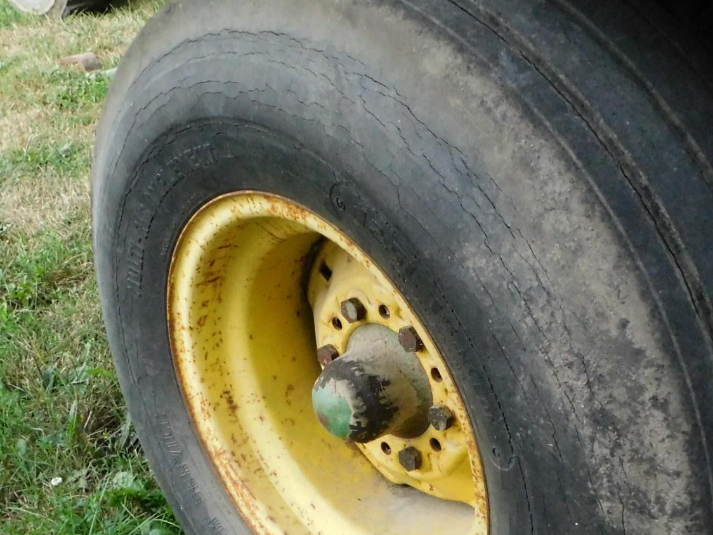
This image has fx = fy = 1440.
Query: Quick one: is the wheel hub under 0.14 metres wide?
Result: Yes.
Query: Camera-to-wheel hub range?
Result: Roughly 1.2 metres.
